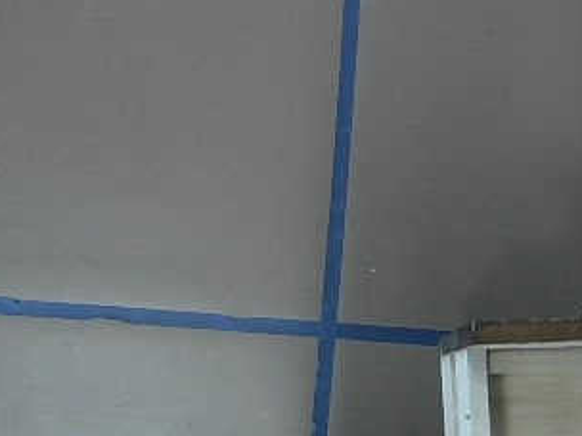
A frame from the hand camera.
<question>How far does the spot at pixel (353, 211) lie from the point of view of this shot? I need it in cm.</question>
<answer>54.0cm.</answer>
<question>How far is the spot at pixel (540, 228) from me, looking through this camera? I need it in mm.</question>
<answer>541mm.</answer>
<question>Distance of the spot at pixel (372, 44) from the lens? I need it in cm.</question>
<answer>54.8cm.</answer>
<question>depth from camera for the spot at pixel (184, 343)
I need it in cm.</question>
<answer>53.3cm.</answer>
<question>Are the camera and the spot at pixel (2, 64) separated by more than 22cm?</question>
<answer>Yes.</answer>
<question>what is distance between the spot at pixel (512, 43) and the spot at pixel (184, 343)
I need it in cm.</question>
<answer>26.6cm.</answer>
